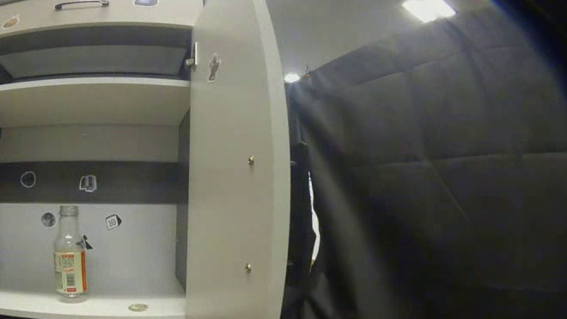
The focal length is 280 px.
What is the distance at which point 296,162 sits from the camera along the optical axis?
1.268m

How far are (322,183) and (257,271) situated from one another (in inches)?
39.39

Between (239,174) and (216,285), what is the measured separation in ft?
0.480

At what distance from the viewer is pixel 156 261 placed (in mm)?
567

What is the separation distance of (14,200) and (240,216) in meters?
0.605

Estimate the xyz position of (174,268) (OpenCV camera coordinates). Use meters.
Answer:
(-0.260, 0.306, 0.584)

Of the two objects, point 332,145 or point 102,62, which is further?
point 332,145

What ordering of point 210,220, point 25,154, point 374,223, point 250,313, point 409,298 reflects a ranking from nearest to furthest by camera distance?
point 250,313 → point 210,220 → point 25,154 → point 409,298 → point 374,223

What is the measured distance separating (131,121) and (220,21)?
39.6cm

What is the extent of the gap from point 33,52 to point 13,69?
10.7 centimetres

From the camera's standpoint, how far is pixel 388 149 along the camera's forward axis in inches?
35.91

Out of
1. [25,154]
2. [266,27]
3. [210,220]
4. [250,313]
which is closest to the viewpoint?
[250,313]

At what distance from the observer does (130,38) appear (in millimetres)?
462

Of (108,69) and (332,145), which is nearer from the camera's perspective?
(108,69)

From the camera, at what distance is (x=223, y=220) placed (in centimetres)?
27.5

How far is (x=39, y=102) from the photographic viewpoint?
0.367m

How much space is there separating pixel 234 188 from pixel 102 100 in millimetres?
377

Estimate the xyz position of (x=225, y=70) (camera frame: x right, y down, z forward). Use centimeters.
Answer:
(-5.8, -12.0, 30.6)

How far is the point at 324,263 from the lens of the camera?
1126 millimetres

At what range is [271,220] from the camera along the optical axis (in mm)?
192

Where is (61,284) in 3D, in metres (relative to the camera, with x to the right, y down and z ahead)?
(-0.334, 0.210, 0.273)

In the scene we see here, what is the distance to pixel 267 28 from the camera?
0.236 m

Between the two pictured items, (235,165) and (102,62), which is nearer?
(235,165)
